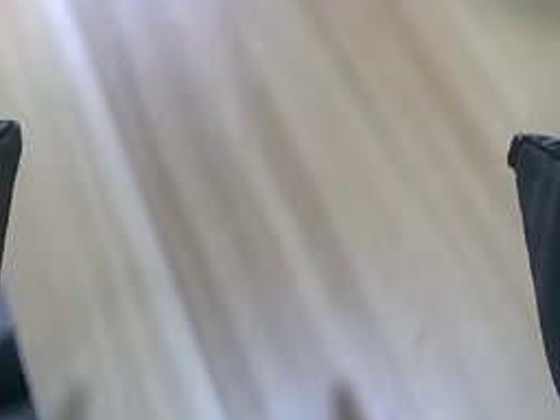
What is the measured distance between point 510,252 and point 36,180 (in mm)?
162

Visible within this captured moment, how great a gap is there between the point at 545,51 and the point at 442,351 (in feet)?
0.396

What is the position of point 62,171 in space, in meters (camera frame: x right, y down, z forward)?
(-0.077, -0.013, 0.298)

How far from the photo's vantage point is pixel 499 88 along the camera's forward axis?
0.318 metres

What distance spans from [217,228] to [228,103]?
0.158 feet

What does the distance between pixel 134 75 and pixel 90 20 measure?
3.1 centimetres

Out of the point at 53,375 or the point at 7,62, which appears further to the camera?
the point at 7,62

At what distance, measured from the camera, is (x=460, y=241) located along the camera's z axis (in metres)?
0.296

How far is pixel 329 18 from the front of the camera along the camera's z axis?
328 mm

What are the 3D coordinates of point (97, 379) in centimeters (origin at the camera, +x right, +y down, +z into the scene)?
(-5.8, 5.2, 27.2)

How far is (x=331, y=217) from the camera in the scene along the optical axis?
29.7cm

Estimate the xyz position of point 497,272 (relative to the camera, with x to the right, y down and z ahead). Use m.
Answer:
(0.069, 0.020, 0.293)

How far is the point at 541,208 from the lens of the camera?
0.394ft

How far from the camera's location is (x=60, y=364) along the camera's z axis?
27.3 cm

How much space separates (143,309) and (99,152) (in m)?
0.059

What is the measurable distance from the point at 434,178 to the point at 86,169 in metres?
0.120

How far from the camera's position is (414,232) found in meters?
0.296

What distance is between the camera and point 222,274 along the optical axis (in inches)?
11.30

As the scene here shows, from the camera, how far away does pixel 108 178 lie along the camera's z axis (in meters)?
0.298
